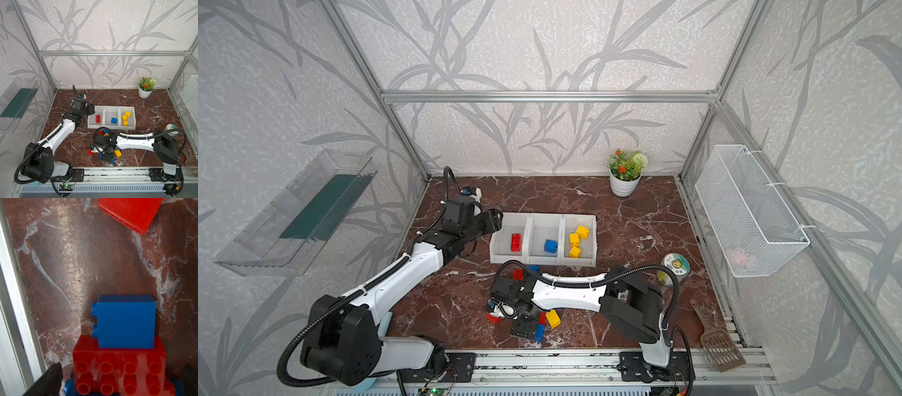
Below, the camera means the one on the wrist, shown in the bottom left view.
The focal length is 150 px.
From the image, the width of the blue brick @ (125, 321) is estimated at 0.039 m.
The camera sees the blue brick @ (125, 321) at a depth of 0.102 m.
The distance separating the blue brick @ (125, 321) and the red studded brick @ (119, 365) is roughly 0.029 m.
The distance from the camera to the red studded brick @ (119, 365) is 0.105 m.
